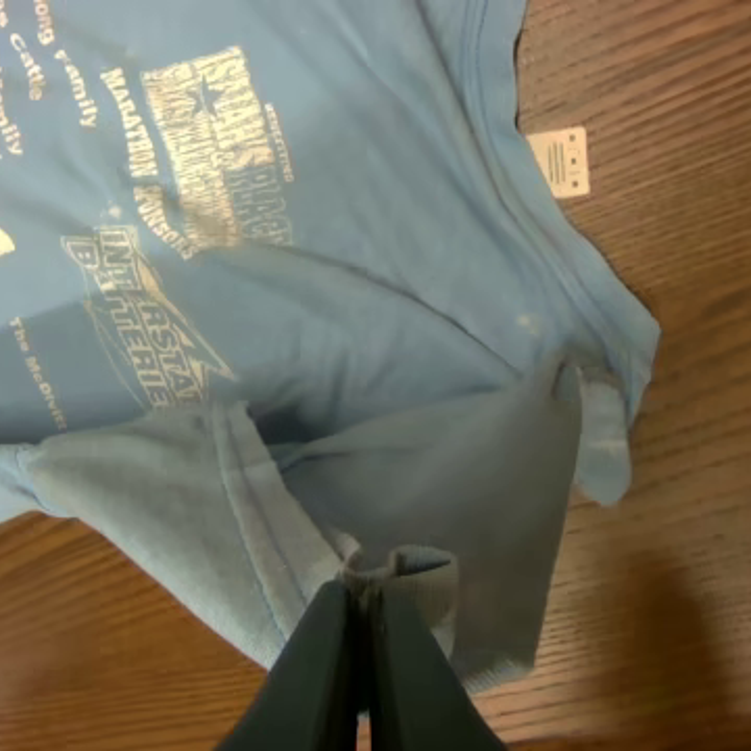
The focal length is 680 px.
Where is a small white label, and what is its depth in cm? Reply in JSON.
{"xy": [560, 144], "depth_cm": 26.3}
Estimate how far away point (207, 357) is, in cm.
32.6
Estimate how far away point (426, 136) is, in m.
0.276
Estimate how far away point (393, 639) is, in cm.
7.4
